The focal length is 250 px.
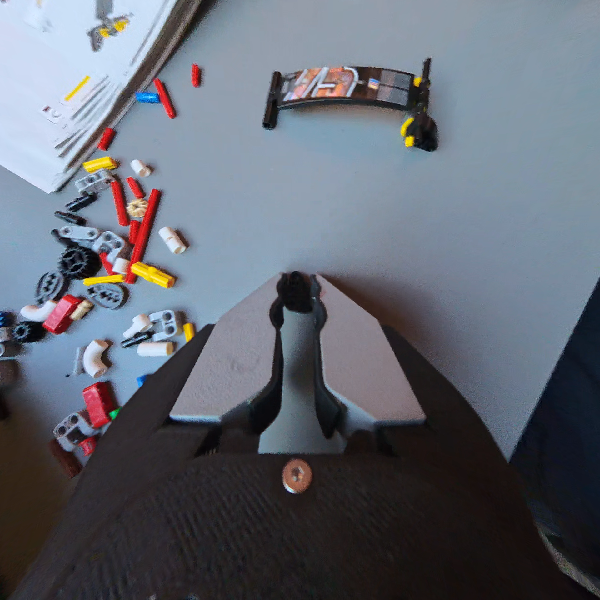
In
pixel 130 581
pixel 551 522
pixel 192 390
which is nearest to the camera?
pixel 130 581

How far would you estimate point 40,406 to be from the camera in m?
0.14

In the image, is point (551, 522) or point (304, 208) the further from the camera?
point (551, 522)

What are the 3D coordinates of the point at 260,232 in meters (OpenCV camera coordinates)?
(-0.025, -0.043, 0.160)

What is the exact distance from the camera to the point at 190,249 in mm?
159

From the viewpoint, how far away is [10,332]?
147 mm

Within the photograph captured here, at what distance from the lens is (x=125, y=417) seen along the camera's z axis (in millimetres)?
64

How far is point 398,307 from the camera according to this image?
0.15 m

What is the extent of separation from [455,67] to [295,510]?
0.27 meters

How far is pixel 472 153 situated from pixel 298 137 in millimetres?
116

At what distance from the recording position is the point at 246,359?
80mm

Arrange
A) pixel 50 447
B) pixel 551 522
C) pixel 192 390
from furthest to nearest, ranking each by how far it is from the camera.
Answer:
pixel 551 522, pixel 50 447, pixel 192 390

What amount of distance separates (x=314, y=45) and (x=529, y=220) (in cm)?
19.1

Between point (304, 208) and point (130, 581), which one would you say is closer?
point (130, 581)

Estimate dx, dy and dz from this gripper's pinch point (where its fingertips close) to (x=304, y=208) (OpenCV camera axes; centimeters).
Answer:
(0.3, -4.4, 1.0)

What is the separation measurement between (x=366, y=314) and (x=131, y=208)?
0.524 feet

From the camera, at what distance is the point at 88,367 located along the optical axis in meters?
0.14

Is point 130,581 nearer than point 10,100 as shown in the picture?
Yes

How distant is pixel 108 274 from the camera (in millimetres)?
154

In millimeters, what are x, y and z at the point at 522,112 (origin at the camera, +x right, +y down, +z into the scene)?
(151, -127, 170)

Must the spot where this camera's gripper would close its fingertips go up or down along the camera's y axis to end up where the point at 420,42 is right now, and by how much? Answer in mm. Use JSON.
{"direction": "up", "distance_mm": 170}

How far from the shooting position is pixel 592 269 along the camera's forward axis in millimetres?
152

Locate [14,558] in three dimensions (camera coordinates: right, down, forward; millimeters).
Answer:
(-149, 135, 132)

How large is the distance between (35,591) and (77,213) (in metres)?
0.19

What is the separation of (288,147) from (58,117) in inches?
6.04

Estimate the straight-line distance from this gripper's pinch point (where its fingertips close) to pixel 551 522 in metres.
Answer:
0.30

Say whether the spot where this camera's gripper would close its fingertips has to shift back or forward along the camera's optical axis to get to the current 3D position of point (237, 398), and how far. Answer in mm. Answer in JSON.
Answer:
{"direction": "back", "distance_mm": 84}
